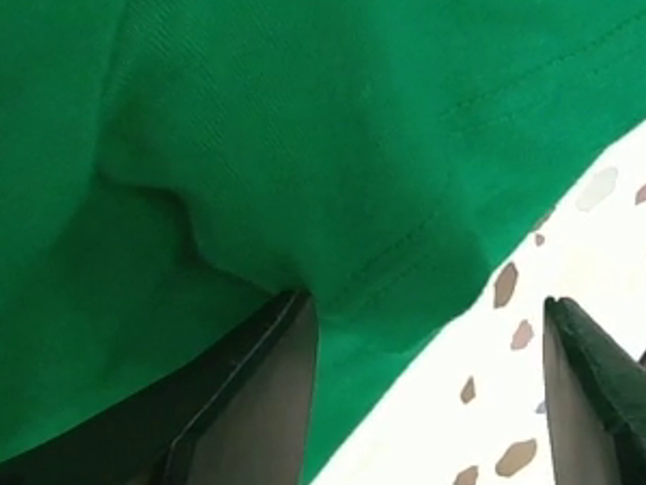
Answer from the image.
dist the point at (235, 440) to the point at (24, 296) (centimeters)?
5
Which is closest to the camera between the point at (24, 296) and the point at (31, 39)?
point at (31, 39)
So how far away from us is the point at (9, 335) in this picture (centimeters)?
13
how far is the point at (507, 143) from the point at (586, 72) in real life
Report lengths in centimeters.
2
